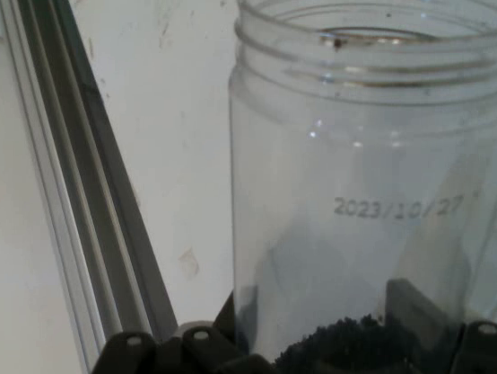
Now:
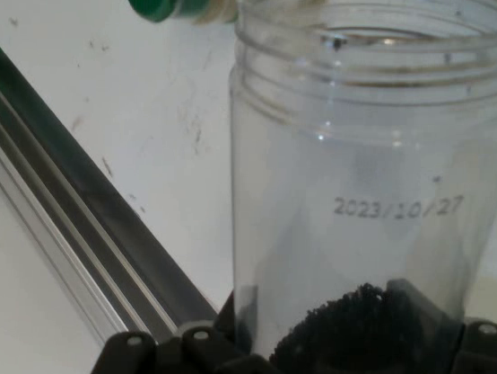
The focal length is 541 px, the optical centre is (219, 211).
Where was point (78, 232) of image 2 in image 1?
[62, 115]
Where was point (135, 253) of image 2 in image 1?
[110, 153]
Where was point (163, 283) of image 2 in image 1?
[125, 187]
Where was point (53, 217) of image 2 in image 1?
[44, 94]
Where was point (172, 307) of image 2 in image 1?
[125, 209]
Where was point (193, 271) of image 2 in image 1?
[130, 163]
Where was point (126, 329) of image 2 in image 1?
[72, 212]
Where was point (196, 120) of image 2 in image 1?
[165, 12]
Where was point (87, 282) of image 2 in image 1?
[53, 162]
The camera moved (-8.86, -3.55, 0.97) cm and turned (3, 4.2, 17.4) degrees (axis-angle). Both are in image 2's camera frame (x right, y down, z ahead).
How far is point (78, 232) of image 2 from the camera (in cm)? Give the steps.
In image 1: (62, 115)
Lens distortion: small
Corrected for the turn = (62, 115) rotated by (-3, -4.2, -17.4) degrees = (2, 200)
Disparity in x = 2 - 78 = -76 px
Pixels from centre = 2 - 219 = -217 px
Depth = (focal length · move right - pixels from centre · move ahead) / disparity = (541 · (-8.86) - (-217) · 0.97) / (-76) = (-4793.26 - (-210.49)) / (-76) = -4582.77 / (-76) = 60.3 cm
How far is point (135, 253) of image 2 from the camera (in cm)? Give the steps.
In image 1: (110, 153)
Lens distortion: small
Corrected for the turn = (110, 153) rotated by (-3, -4.2, -17.4) degrees = (61, 222)
Disparity in x = 61 - 135 = -74 px
Pixels from centre = 61 - 219 = -158 px
Depth = (focal length · move right - pixels from centre · move ahead) / disparity = (541 · (-8.86) - (-158) · 0.97) / (-74) = (-4793.26 - (-153.26)) / (-74) = -4640 / (-74) = 62.7 cm
